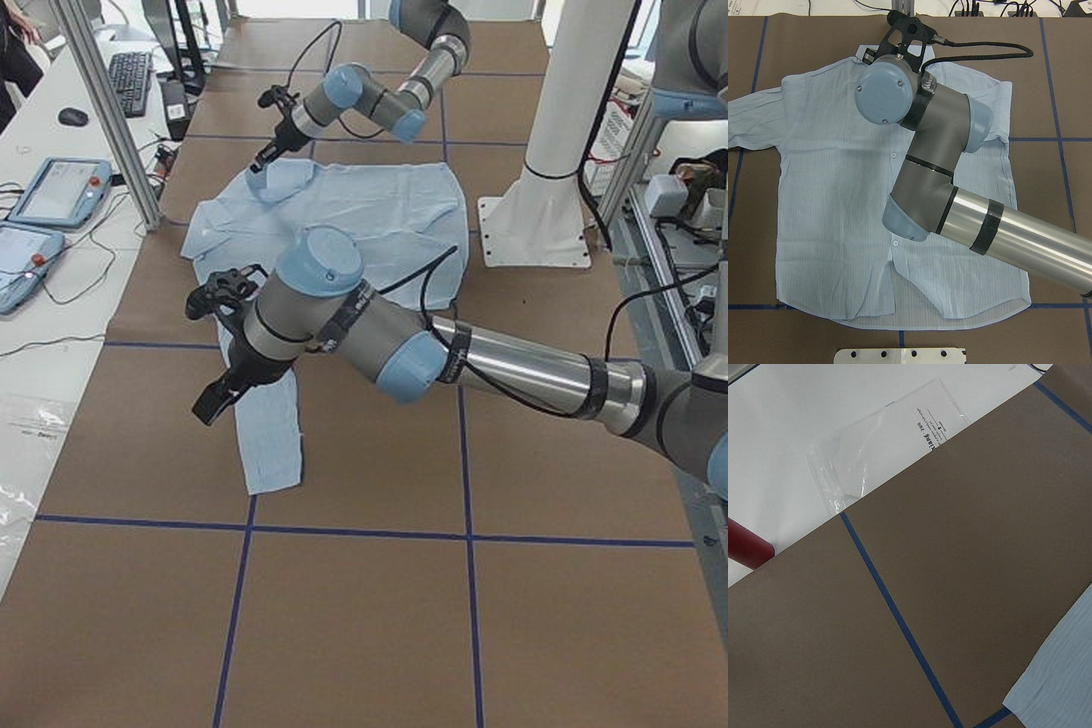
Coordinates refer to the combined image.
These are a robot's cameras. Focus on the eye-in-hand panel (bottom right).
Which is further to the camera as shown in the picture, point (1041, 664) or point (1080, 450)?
point (1080, 450)

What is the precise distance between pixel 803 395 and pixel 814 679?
730 millimetres

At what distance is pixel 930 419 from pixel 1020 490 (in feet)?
1.094

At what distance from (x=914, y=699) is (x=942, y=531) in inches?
9.58

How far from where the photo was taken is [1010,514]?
56.4 cm

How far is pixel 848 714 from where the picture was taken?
521 millimetres

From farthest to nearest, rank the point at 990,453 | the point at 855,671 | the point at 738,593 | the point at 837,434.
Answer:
the point at 837,434, the point at 738,593, the point at 990,453, the point at 855,671

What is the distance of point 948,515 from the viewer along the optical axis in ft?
1.953

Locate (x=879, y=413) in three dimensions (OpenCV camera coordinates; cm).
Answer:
(-7.0, -30.0, 87.5)

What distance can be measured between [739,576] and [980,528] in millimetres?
522

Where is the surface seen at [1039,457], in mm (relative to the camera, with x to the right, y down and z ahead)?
(201, -137, 586)

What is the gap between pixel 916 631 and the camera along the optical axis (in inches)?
21.17

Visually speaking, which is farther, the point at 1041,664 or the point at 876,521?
the point at 876,521

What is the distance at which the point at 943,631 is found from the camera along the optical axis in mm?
525

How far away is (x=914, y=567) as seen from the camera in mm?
578

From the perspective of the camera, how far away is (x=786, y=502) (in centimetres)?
85.5

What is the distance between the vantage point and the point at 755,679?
587mm
